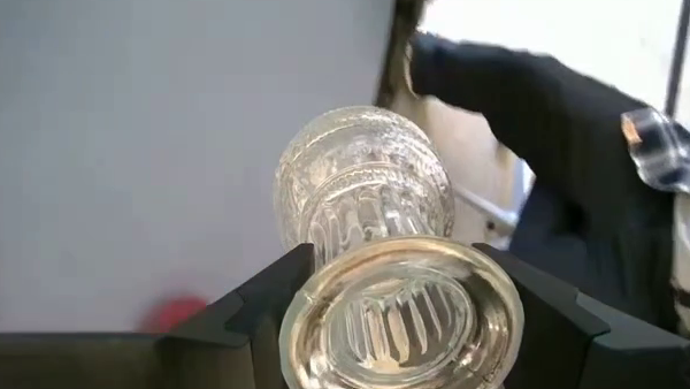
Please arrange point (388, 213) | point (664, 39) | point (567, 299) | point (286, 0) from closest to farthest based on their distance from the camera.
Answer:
point (567, 299), point (388, 213), point (286, 0), point (664, 39)

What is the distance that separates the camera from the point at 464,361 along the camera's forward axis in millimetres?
79

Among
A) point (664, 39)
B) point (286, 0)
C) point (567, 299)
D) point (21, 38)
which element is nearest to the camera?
point (567, 299)

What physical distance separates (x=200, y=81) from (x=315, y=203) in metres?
0.214

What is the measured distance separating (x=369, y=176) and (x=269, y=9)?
24.3 centimetres

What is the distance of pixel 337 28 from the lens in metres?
0.323

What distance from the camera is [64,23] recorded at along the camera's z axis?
10.30 inches

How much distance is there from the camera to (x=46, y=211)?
260 mm

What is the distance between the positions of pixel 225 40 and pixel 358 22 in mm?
115

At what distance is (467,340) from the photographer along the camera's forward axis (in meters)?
0.079

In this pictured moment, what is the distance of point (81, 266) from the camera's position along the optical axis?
0.267 metres

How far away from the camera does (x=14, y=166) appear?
10.01 inches

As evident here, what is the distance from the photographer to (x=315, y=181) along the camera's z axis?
5.08 inches

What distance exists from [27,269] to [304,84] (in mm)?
239

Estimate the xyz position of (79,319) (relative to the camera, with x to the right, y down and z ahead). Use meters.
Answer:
(-0.188, 0.088, 0.267)

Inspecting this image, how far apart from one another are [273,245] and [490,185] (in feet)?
3.851

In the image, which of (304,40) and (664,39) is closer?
(304,40)

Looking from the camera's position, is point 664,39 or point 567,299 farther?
point 664,39

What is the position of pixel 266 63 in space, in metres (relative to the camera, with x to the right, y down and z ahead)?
(-0.064, -0.107, 0.305)

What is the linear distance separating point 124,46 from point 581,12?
1.816 metres

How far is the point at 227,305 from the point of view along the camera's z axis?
69 mm

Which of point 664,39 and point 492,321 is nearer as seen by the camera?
point 492,321

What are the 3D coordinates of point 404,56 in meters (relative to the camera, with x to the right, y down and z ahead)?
(0.054, -0.124, 0.334)
